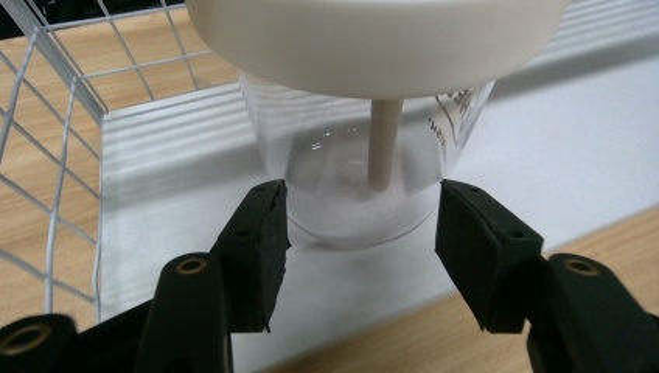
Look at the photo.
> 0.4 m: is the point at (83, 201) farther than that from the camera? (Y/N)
N
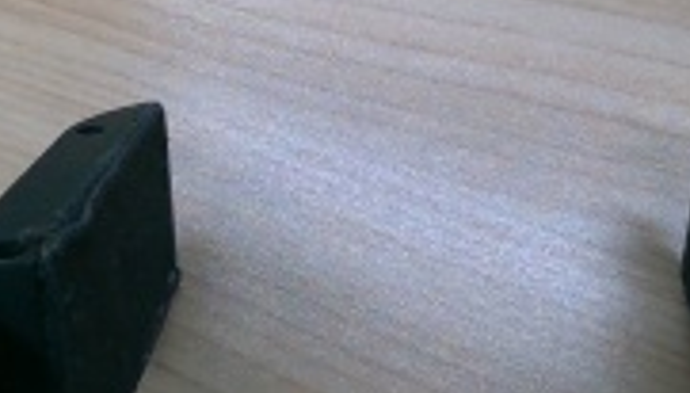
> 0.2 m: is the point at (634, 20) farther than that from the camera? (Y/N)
N
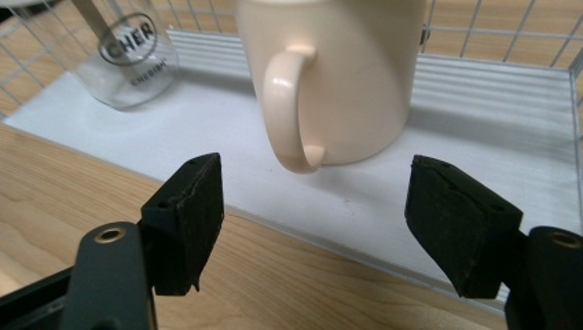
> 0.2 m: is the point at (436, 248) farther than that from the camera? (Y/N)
N
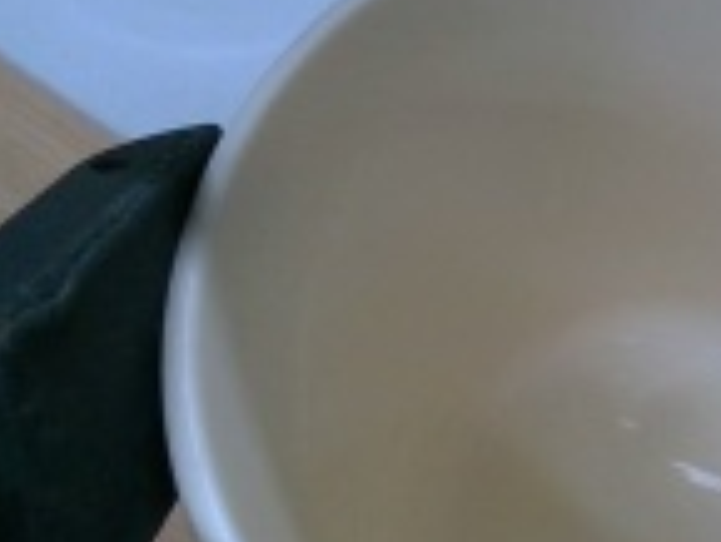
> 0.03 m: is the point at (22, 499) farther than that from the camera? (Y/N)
Y
